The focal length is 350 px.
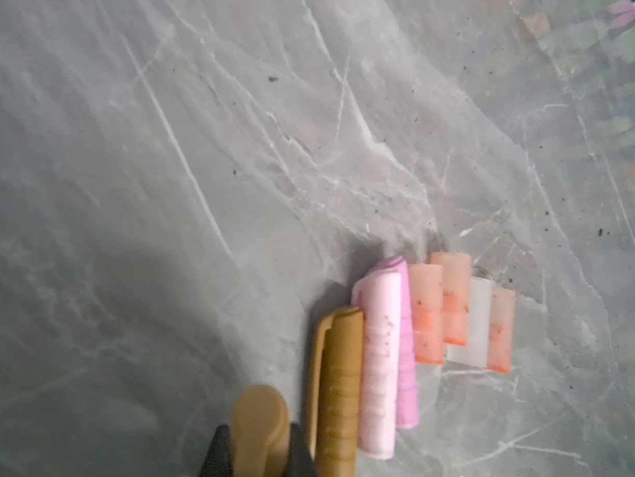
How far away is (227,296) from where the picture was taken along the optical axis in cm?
10.2

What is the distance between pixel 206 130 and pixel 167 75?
0.018 metres

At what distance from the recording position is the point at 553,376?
234 mm

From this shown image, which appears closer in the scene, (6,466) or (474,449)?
(6,466)

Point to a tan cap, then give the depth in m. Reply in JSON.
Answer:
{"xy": [261, 414], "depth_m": 0.075}

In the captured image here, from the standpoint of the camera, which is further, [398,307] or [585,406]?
[585,406]

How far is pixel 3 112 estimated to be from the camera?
0.070m

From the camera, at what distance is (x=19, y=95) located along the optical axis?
0.237 ft

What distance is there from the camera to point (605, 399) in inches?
11.14

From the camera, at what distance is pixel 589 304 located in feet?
0.908

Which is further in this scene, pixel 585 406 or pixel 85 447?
pixel 585 406

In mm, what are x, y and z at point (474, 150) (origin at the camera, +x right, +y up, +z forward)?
(78, 42, 196)

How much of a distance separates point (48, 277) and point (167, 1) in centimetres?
8.0

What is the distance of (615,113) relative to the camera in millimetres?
338

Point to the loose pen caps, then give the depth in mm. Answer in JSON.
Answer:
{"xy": [418, 342], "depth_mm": 141}

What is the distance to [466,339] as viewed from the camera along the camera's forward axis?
0.153m

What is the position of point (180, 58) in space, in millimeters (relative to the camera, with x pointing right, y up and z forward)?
(-41, 50, 98)

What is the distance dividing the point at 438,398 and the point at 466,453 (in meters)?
0.033

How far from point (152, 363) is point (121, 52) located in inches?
3.14
